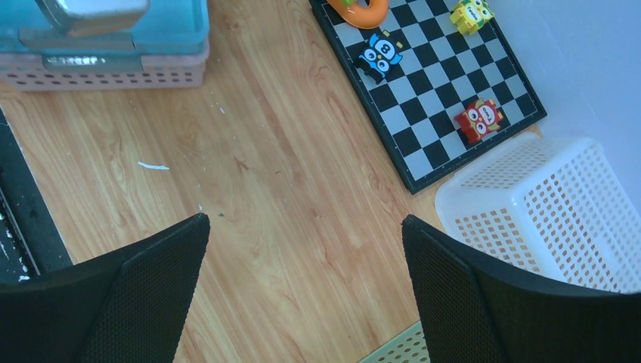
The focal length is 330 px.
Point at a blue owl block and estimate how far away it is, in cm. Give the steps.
Pixel: (379, 57)
Edges: (366, 44), (392, 66)
Size in the image = sqrt((392 - 366)^2 + (66 - 44)^2) = 34 px
Actual size ≈ 4.7 cm
Distance = focal length * actual size / size in the image = 330 * 4.7 / 34 = 45.6 cm
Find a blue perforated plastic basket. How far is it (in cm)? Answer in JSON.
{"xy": [172, 41], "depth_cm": 31.0}
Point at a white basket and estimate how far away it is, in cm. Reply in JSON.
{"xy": [535, 206], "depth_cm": 40.2}
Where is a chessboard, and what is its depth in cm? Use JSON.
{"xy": [457, 68], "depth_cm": 51.6}
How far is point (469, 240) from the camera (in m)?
0.462
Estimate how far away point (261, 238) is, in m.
0.396
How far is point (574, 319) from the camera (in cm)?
5.1
